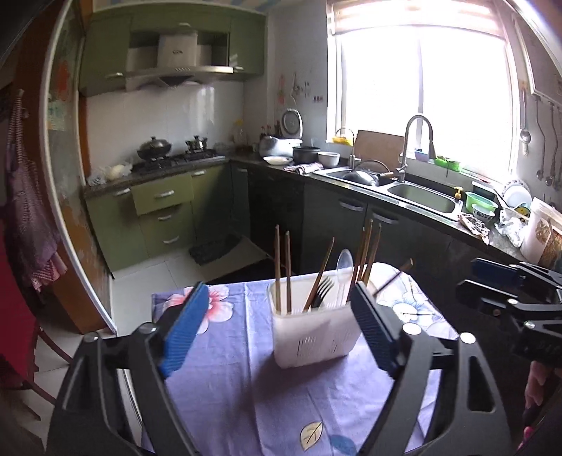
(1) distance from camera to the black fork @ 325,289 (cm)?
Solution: It's 29.2 centimeters away.
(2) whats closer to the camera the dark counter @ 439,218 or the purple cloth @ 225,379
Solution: The purple cloth is the nearer one.
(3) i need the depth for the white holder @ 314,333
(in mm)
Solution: 265 millimeters from the camera.
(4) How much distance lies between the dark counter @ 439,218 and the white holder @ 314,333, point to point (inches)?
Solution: It's about 28.8 inches.
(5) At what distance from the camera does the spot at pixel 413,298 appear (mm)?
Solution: About 438 millimeters from the camera.
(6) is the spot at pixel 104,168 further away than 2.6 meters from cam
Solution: No
